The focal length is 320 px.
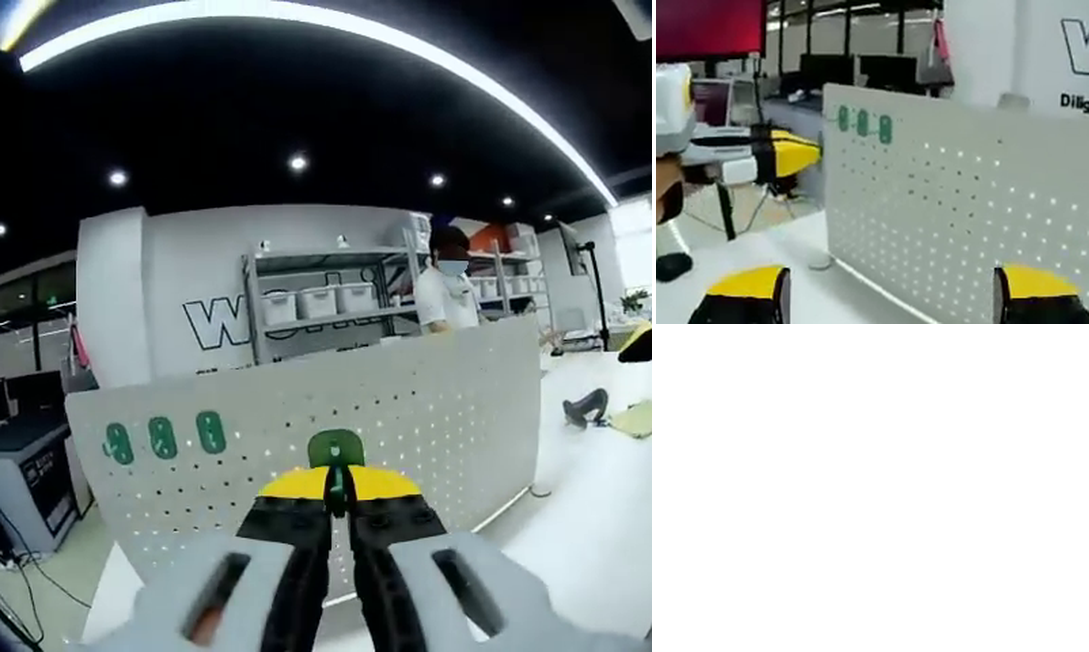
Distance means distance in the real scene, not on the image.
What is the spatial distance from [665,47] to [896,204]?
2.494 feet

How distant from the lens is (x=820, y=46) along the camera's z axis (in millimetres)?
4952

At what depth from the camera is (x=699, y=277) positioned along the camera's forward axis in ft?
1.853

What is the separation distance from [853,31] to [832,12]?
20.90 inches

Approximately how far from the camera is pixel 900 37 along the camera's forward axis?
3936 mm

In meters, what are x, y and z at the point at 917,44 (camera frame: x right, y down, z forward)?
(0.555, -1.454, 3.789)

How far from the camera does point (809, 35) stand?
5039mm

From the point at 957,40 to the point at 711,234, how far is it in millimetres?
2600

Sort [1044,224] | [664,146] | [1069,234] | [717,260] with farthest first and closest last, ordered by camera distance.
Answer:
[717,260] > [1044,224] > [1069,234] > [664,146]

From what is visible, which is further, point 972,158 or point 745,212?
point 745,212

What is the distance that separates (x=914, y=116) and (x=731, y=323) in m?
0.383

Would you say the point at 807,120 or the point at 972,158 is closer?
the point at 972,158

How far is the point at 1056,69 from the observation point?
7.577 ft

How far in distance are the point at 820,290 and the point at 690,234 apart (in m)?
2.054

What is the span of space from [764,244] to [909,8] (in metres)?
3.763

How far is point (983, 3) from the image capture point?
236.7cm

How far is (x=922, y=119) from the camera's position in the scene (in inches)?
16.65

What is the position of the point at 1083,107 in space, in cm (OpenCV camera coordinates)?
(173.7, -40.6, 221.7)

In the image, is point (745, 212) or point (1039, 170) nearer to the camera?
point (1039, 170)

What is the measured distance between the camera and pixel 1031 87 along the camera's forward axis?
98.73 inches

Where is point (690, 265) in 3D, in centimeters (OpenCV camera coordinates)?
(-38.8, 23.2, 58.7)

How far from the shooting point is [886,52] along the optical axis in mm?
4145

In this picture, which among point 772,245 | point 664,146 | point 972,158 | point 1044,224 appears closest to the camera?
point 664,146
